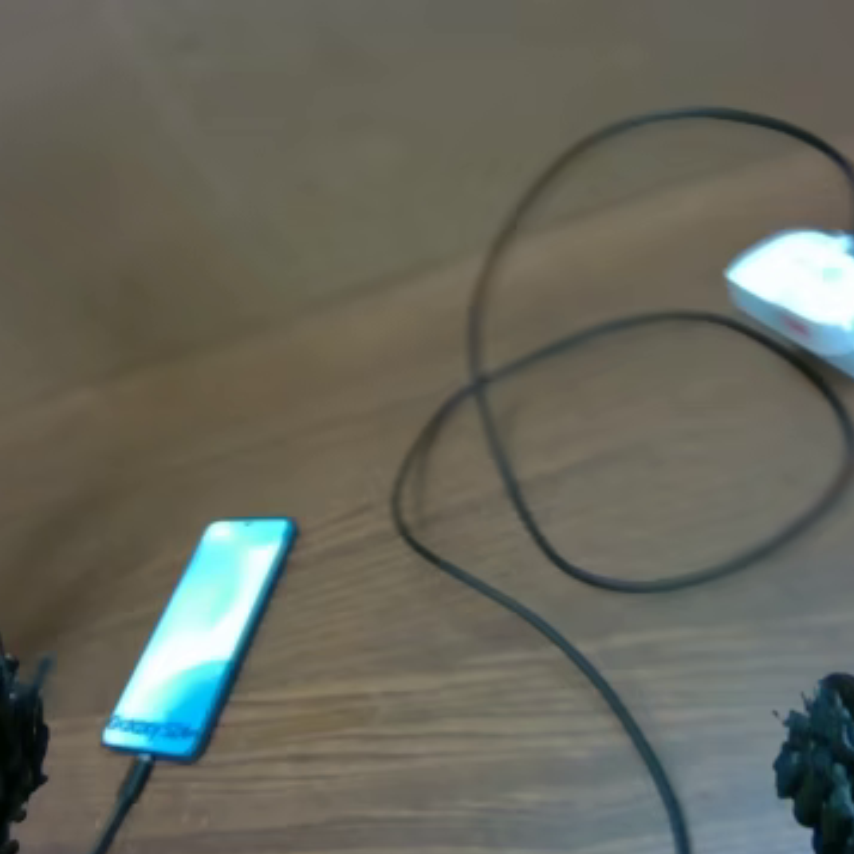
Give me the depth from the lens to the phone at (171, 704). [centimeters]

Maybe 44.1 cm.

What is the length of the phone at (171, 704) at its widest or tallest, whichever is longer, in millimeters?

close to 156 mm

